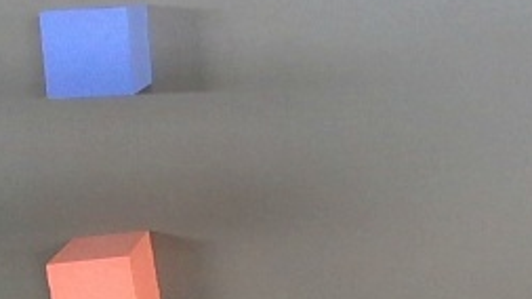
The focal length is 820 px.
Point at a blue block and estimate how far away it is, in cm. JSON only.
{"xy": [97, 49], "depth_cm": 55.4}
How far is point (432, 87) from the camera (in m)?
0.618
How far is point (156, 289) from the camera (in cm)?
64.3
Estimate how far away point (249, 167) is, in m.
0.633
